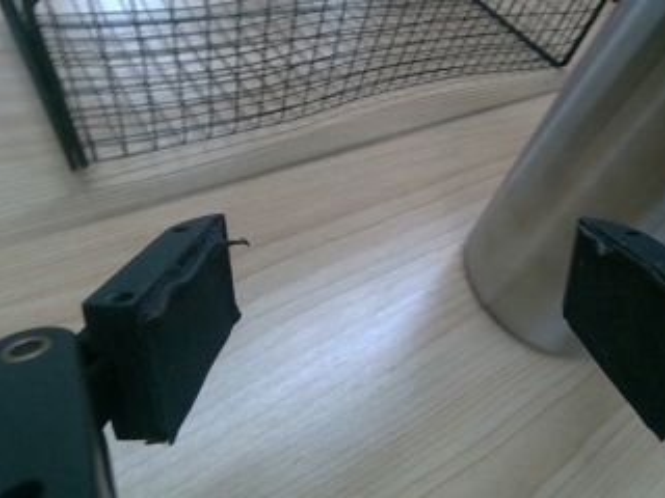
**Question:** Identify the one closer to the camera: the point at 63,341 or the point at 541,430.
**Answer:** The point at 63,341.

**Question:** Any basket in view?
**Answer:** Yes.

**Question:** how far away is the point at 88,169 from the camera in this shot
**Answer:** 22.2 centimeters.

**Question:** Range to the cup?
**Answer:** 12.3 centimeters.

